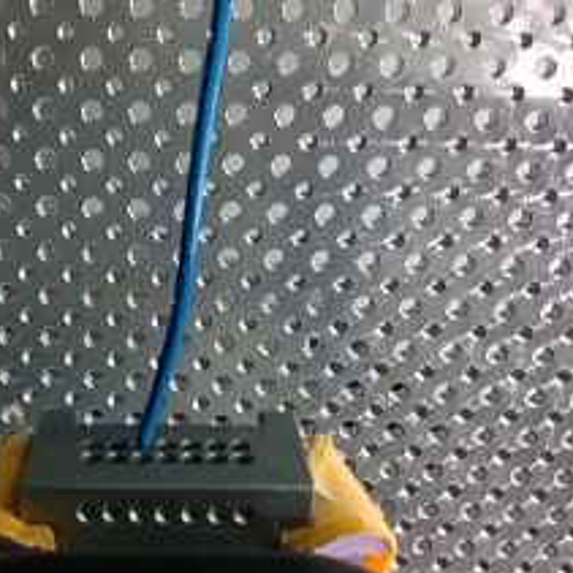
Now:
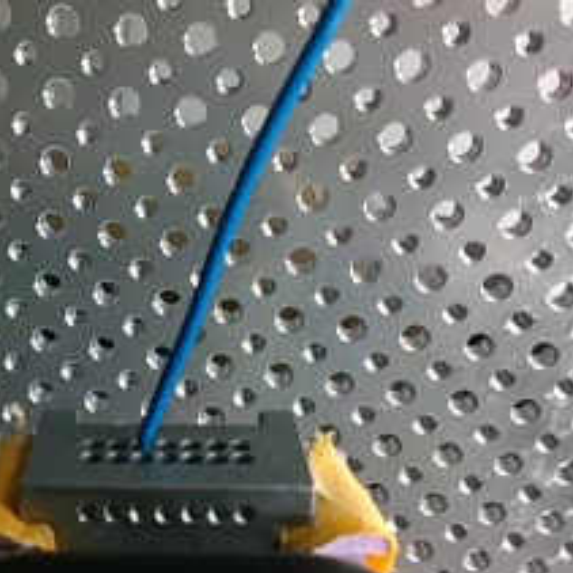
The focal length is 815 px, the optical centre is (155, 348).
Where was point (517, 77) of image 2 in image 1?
[248, 300]
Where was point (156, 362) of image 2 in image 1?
hidden
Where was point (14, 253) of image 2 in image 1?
out of view
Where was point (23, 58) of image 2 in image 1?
out of view
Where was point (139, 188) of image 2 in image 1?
[24, 385]
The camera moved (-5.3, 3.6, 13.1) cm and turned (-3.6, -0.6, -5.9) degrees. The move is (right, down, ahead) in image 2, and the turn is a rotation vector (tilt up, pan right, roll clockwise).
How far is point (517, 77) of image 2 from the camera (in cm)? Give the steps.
Match in image 1: (248, 300)
Lens distortion: small
With the camera's turn undone = (248, 300) rotated by (3.6, 0.6, 5.9) degrees = (264, 259)
Parallax in x = 264 - 517 = -253 px
Pixels from centre = 264 - 155 = 109 px
Depth = (focal length * move right - pixels from centre * move ahead) / parallax = (815 * (-5.3) - 109 * 13.1) / (-253) = (-4319.5 - 1427.9) / (-253) = -5747.4 / (-253) = 22.7 cm
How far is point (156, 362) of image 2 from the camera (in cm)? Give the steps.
Match in image 1: hidden, so can't triangulate
Depth ~ 27.8 cm
